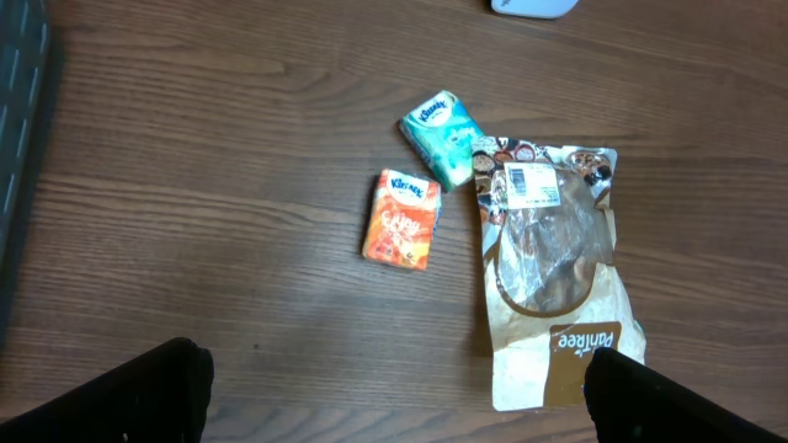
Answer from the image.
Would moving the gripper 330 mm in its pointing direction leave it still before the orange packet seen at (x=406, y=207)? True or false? false
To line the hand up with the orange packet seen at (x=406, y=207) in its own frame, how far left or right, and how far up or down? right: 9 mm, down: 57 mm
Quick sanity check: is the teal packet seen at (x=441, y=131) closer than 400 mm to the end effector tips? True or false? true
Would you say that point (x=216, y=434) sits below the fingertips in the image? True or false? true
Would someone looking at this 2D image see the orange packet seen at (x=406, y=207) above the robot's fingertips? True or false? true
